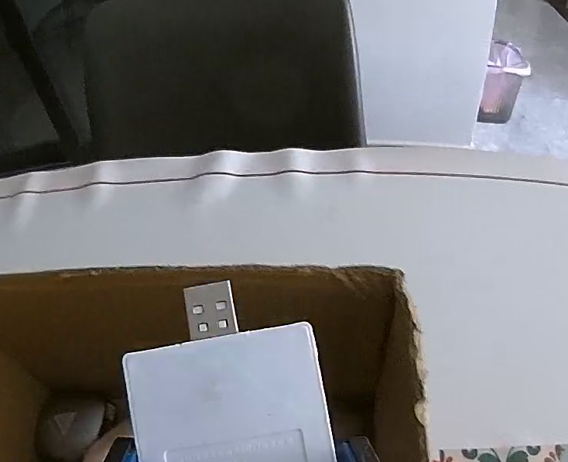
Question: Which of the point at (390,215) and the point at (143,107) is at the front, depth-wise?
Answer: The point at (390,215).

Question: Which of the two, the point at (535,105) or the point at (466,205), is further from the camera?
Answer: The point at (535,105).

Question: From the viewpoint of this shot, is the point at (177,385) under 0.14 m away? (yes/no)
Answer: Yes.

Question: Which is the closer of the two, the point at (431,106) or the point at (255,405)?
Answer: The point at (255,405).

